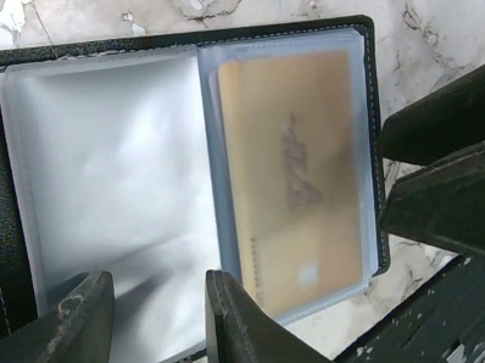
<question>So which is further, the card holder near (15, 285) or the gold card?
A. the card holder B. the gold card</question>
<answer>B</answer>
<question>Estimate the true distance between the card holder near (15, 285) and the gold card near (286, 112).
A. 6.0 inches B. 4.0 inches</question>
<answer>B</answer>
